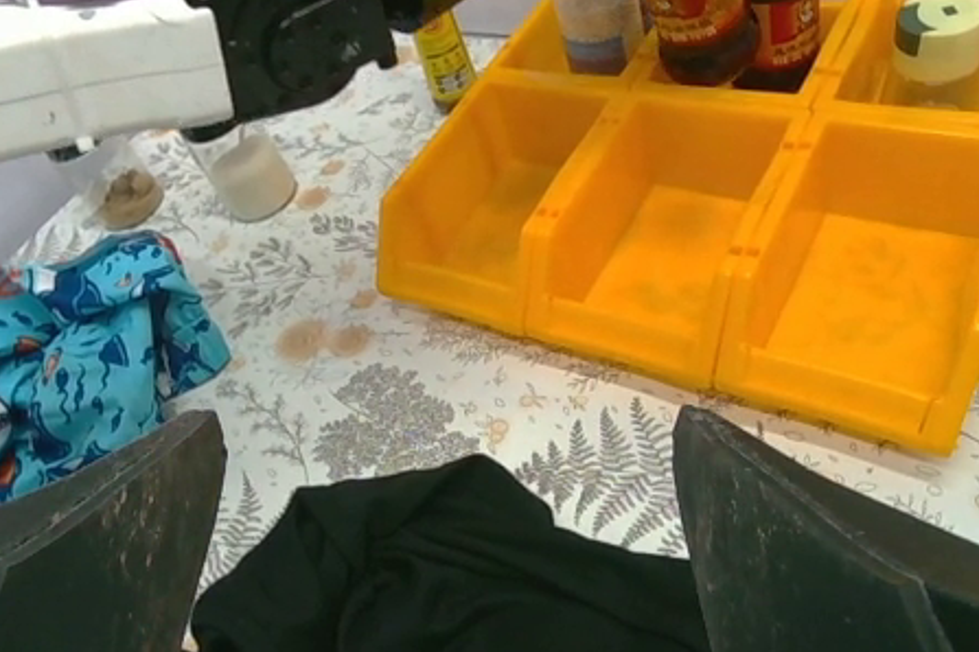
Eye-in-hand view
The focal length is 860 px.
How far away from the viewer does the black cloth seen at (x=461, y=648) sit in centimetres?
43.4

